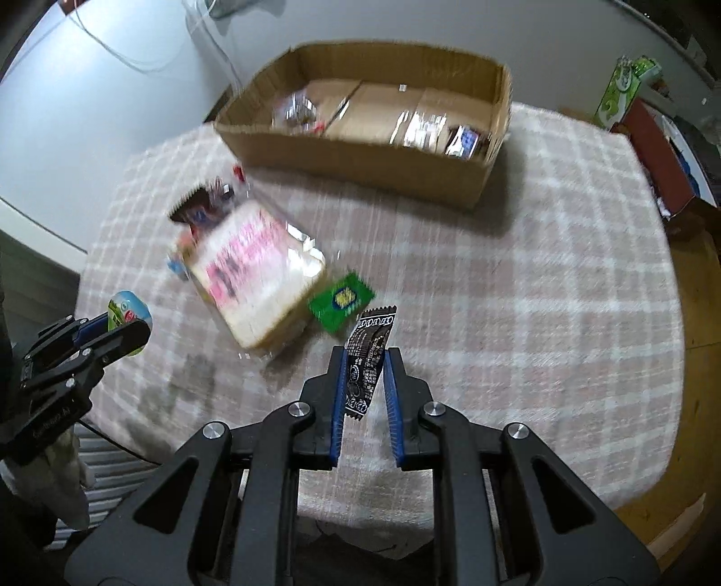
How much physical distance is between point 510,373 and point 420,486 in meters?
0.097

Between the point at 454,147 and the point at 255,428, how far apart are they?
0.224m

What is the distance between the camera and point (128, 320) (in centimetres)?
13.1

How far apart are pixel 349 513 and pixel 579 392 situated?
0.185m

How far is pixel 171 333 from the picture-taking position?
0.216 meters

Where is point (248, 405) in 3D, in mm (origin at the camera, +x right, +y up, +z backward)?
(-86, -91, -184)

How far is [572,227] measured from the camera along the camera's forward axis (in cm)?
18.4

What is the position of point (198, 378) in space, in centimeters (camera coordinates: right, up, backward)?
(-13.8, -7.9, -19.7)

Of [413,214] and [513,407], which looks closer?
[513,407]

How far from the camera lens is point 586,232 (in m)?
0.181

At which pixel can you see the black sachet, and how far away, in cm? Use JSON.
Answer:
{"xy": [367, 355], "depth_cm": 11.9}

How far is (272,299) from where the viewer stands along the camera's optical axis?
0.170 meters

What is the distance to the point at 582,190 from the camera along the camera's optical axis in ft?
0.630

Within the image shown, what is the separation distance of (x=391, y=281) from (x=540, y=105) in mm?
789

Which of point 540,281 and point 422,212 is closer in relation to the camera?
point 540,281

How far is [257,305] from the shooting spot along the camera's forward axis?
0.170m

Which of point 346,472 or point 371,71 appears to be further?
point 371,71

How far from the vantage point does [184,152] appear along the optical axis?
0.308 metres
